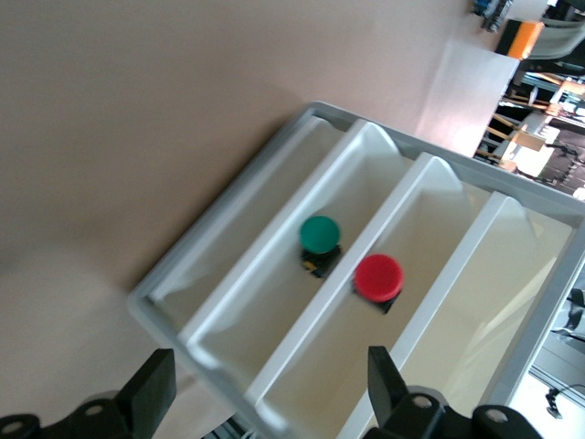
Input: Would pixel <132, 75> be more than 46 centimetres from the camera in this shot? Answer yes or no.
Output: No
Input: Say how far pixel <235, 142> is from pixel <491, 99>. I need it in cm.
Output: 118.7 centimetres
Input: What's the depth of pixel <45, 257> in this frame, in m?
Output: 0.249 metres
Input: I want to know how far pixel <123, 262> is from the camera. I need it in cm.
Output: 30.7 centimetres
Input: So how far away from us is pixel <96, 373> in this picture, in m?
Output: 0.349 metres
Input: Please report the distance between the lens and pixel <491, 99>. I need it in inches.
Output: 47.6 inches
